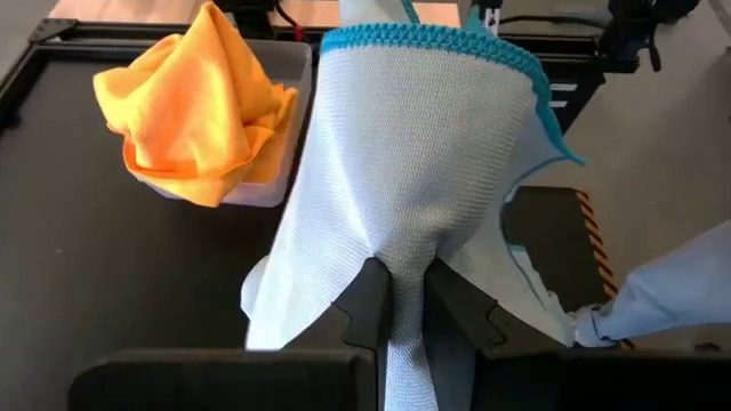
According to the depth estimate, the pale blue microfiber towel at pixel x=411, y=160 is 9.7 cm from the camera.
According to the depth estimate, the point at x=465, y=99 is 9.4 cm from the camera.
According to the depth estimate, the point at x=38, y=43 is 61.9 cm from the camera.
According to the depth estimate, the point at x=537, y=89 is 10.3 cm from the camera.
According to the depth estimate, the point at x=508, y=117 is 9.8 cm from the camera.
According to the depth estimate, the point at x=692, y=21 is 218.6 cm from the camera.
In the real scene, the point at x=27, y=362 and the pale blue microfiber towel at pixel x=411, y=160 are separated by 51.0 cm, point to point.
